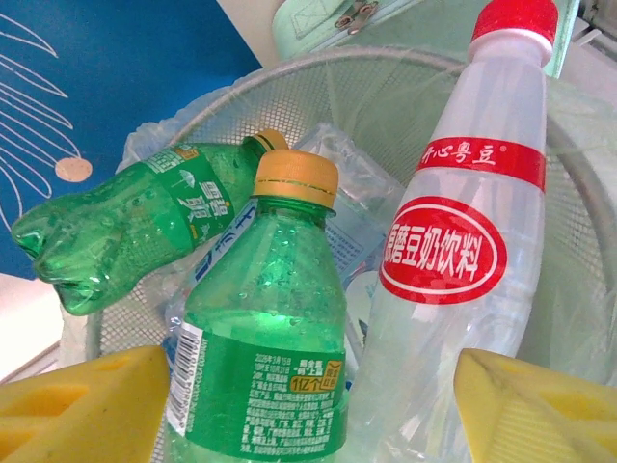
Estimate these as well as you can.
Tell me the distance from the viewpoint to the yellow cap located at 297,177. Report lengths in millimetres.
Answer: Roughly 125 millimetres.
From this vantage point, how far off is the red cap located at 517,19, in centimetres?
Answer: Somewhere near 14.2 centimetres.
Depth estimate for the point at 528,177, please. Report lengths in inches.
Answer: The point at 528,177 sits about 5.0 inches away.
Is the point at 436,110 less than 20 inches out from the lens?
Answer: yes
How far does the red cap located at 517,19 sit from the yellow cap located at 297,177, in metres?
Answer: 0.105 metres or so.
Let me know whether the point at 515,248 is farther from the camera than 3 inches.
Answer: yes
